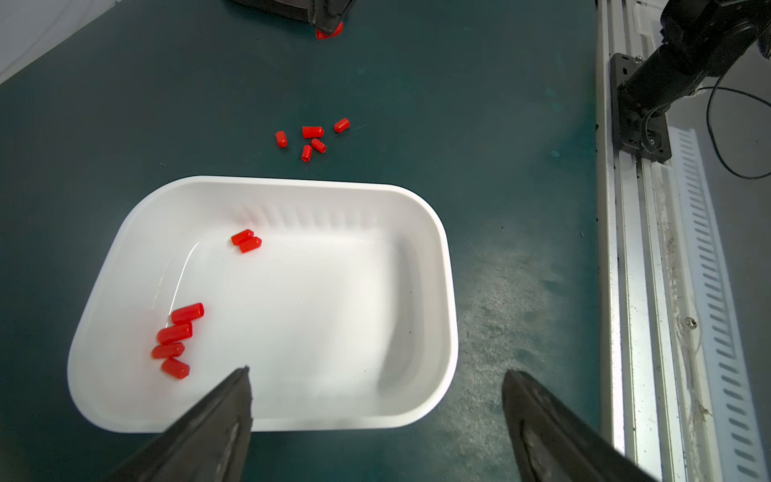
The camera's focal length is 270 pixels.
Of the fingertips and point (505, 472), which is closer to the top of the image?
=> The fingertips are nearer the top of the image than point (505, 472).
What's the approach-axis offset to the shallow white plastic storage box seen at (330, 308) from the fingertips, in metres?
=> 0.129 m or so.
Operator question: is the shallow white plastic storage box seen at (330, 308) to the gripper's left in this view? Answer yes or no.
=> Yes.
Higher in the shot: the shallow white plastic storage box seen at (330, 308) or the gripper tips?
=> The shallow white plastic storage box seen at (330, 308) is higher in the shot.
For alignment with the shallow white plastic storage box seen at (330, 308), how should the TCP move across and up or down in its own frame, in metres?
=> Move the gripper 0.047 m to the left and 0.079 m down.
